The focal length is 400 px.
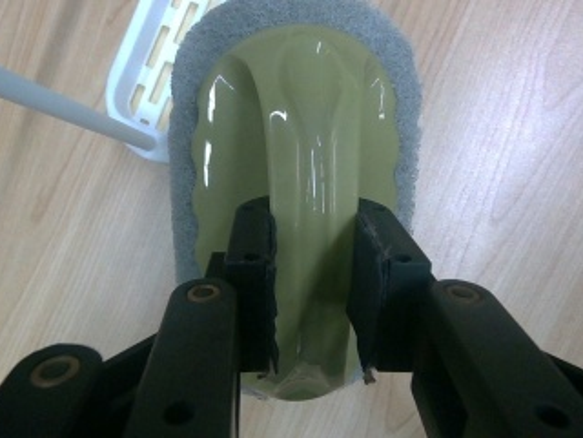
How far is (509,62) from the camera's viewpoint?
195 mm

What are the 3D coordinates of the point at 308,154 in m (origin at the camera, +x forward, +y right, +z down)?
(0.094, 0.004, -0.015)

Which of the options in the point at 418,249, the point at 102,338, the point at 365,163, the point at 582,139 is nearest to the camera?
the point at 418,249

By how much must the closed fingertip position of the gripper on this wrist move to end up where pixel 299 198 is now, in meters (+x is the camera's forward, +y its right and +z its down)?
(-0.018, -0.003, -0.007)

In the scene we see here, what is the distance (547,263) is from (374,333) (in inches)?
6.24

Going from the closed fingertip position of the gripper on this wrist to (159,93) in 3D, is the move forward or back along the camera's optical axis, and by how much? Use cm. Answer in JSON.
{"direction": "forward", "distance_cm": 8.4}

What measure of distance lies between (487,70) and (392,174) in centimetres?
11.2

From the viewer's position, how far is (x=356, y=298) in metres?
0.094

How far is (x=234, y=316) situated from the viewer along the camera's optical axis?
0.220 ft

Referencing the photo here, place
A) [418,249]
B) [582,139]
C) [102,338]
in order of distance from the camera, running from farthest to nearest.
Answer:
[102,338], [582,139], [418,249]

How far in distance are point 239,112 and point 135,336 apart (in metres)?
0.162

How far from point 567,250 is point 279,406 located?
164 millimetres

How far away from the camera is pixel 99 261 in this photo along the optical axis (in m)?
0.217

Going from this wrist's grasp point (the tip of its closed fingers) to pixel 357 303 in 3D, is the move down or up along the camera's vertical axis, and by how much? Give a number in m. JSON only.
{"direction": "down", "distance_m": 0.018}

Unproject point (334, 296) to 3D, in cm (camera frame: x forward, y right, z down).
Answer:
(9.9, 1.0, 1.9)

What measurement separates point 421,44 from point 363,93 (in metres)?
0.121

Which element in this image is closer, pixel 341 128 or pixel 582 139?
pixel 341 128

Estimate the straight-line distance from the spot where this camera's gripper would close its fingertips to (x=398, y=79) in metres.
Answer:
0.055

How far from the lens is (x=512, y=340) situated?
6.2 centimetres

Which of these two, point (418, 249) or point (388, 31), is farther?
point (388, 31)

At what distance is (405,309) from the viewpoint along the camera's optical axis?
79 mm

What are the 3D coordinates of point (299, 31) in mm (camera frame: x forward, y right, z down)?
(97, 2, -46)

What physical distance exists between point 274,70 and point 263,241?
0.041 meters

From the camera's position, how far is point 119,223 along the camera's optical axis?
0.215m

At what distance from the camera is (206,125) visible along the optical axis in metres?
0.111

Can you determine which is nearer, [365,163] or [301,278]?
[301,278]

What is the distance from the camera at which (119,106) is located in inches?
7.48
